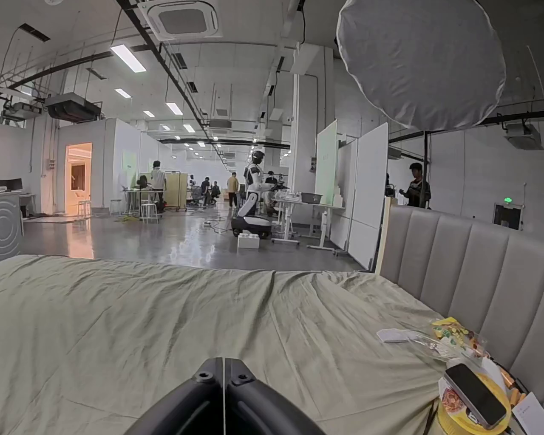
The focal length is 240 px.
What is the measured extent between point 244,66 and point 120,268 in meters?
7.161

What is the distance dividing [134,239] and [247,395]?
4.201 meters

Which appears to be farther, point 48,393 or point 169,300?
point 169,300

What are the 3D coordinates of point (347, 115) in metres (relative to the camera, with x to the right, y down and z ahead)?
(2.363, -3.101, 6.857)

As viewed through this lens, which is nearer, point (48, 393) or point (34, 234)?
point (48, 393)

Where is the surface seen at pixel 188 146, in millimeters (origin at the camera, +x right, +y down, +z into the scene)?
(-2513, -2278, 7066)

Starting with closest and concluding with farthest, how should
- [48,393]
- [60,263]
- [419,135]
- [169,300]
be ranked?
1. [48,393]
2. [169,300]
3. [60,263]
4. [419,135]

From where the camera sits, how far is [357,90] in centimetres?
671.5

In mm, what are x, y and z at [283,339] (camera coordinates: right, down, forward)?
(36, 287, 528)

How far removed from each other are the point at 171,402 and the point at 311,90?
685.8cm

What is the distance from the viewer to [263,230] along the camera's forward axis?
163.05 inches

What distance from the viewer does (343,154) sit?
13.417 feet

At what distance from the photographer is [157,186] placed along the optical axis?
6051mm

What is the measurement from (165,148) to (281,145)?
11.741 feet

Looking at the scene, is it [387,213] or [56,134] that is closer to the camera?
[387,213]

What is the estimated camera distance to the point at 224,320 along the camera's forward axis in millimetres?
576

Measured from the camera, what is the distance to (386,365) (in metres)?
0.447

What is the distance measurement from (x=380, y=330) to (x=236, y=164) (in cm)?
709.5

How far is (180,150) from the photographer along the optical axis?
7.040 meters

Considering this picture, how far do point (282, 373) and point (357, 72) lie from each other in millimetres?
1292

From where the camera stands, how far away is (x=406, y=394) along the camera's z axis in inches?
13.81

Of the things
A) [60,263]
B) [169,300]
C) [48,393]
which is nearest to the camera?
[48,393]

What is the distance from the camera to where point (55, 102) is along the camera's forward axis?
4.214 meters
